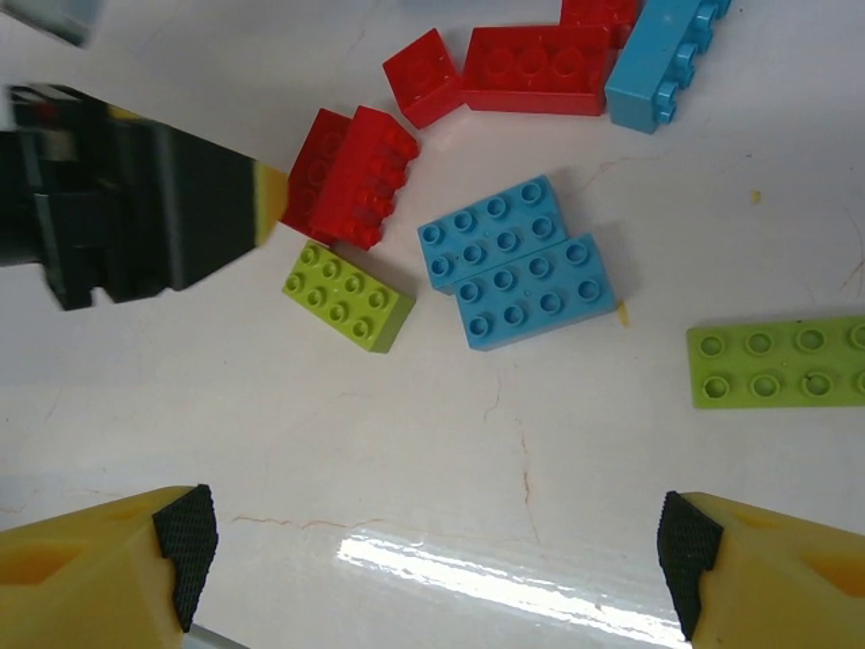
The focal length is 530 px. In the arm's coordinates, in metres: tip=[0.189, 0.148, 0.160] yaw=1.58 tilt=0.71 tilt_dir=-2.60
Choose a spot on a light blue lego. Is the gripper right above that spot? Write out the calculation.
Light blue lego: pixel (671, 33)
Going straight down, the gripper lands at: (573, 446)
Gap right in the picture ≈ 0.046 m
Gap up in the picture ≈ 0.159 m
Picture right, in the arm's axes = (cos(yaw), sin(yaw)) = (cos(1.58), sin(1.58)) = (-0.009, 1.000)
Picture up, in the arm's axes = (-sin(yaw), cos(yaw)) = (-1.000, -0.009)
Move = gap right × picture right + gap up × picture up = 0.046 × (-0.009, 1.000) + 0.159 × (-1.000, -0.009) = (-0.159, 0.045) m
Target = tip + move = (0.189, 0.148) + (-0.159, 0.045) = (0.030, 0.193) m
Length of the move = √((-0.159)² + 0.045²) = 0.165 m
Lined up (within 0.02 m)? 0.165 ≥ 0.02, so no
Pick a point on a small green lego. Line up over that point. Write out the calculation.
Small green lego: pixel (368, 311)
Going straight down, the gripper lands at: (573, 446)
Gap right in the picture ≈ -0.093 m
Gap up in the picture ≈ 0.061 m
Picture right, in the arm's axes = (cos(yaw), sin(yaw)) = (cos(1.58), sin(1.58)) = (-0.009, 1.000)
Picture up, in the arm's axes = (-sin(yaw), cos(yaw)) = (-1.000, -0.009)
Move = gap right × picture right + gap up × picture up = -0.093 × (-0.009, 1.000) + 0.061 × (-1.000, -0.009) = (-0.060, -0.094) m
Target = tip + move = (0.189, 0.148) + (-0.060, -0.094) = (0.129, 0.054) m
Length of the move = √((-0.060)² + (-0.094)²) = 0.112 m
Lined up to begin with (within 0.02 m)? 0.112 ≥ 0.02, so no
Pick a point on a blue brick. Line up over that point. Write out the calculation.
Blue brick: pixel (557, 287)
Going straight down, the gripper lands at: (573, 446)
Gap right in the picture ≈ -0.001 m
Gap up in the picture ≈ 0.066 m
Picture right, in the arm's axes = (cos(yaw), sin(yaw)) = (cos(1.58), sin(1.58)) = (-0.009, 1.000)
Picture up, in the arm's axes = (-sin(yaw), cos(yaw)) = (-1.000, -0.009)
Move = gap right × picture right + gap up × picture up = -0.001 × (-0.009, 1.000) + 0.066 × (-1.000, -0.009) = (-0.066, -0.002) m
Target = tip + move = (0.189, 0.148) + (-0.066, -0.002) = (0.123, 0.146) m
Length of the move = √((-0.066)² + (-0.002)²) = 0.066 m
Lined up to begin with (within 0.02 m)? 0.066 ≥ 0.02, so no
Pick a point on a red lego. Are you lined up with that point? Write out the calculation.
Red lego: pixel (422, 73)
Going straight down, the gripper lands at: (573, 446)
Gap right in the picture ≈ -0.063 m
Gap up in the picture ≈ 0.176 m
Picture right, in the arm's axes = (cos(yaw), sin(yaw)) = (cos(1.58), sin(1.58)) = (-0.009, 1.000)
Picture up, in the arm's axes = (-sin(yaw), cos(yaw)) = (-1.000, -0.009)
Move = gap right × picture right + gap up × picture up = -0.063 × (-0.009, 1.000) + 0.176 × (-1.000, -0.009) = (-0.175, -0.065) m
Target = tip + move = (0.189, 0.148) + (-0.175, -0.065) = (0.014, 0.083) m
Length of the move = √((-0.175)² + (-0.065)²) = 0.187 m
Lined up (within 0.02 m)? 0.187 ≥ 0.02, so no
